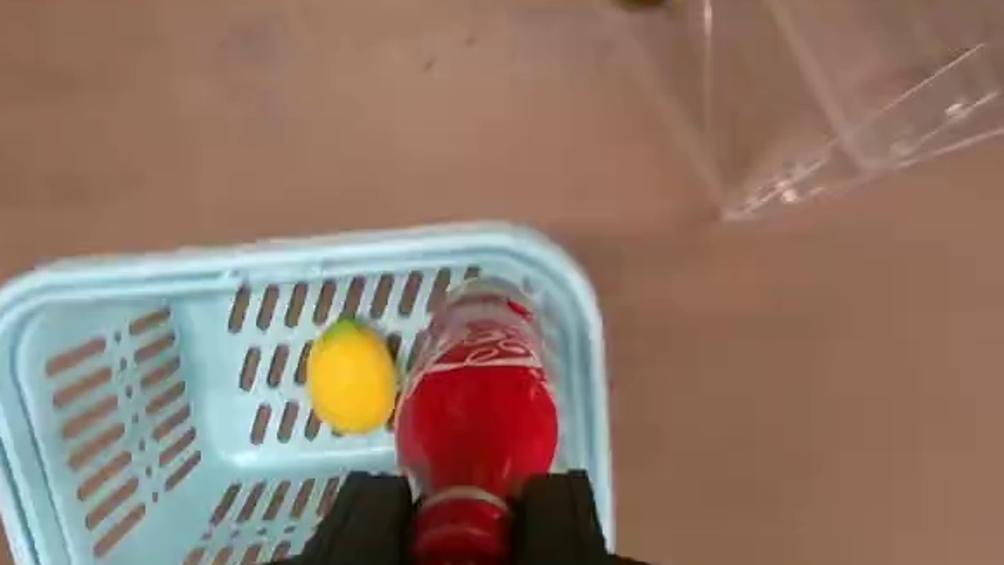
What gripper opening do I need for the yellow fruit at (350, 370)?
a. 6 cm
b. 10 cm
a
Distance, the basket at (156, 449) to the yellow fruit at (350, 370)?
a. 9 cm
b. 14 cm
b
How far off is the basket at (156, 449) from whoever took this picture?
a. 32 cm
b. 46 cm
b
